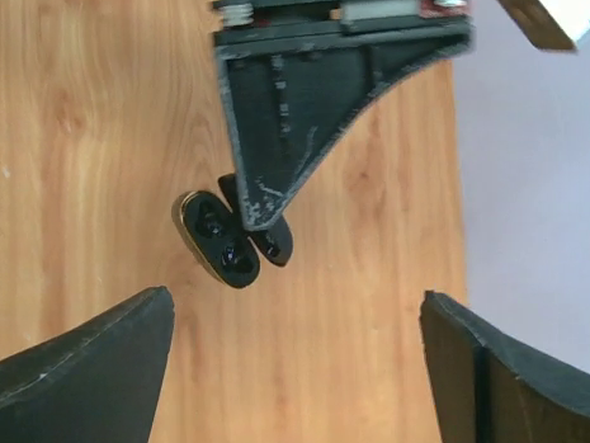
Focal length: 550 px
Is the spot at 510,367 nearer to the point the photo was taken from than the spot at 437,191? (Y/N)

Y

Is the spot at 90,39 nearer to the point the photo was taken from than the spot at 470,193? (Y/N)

Y

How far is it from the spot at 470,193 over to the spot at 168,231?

That's roughly 366 millimeters.

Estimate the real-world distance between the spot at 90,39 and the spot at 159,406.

Somewhere around 266 millimeters.

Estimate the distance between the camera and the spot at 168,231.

I'd say 410 millimeters.

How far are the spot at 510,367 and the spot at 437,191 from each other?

approx 538 millimeters

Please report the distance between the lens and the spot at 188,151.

Depth: 430 millimeters.

